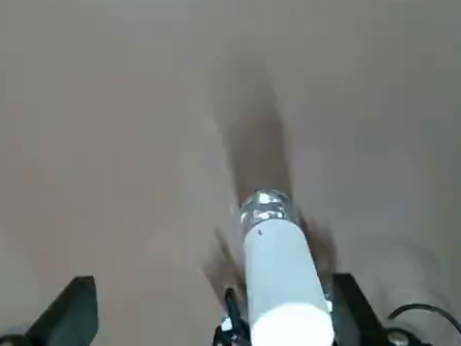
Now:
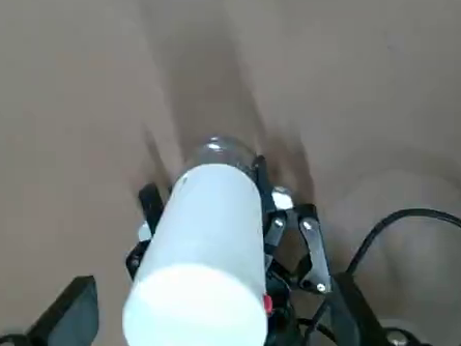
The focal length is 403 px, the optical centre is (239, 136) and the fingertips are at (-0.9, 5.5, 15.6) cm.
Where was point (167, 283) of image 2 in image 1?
[273, 322]
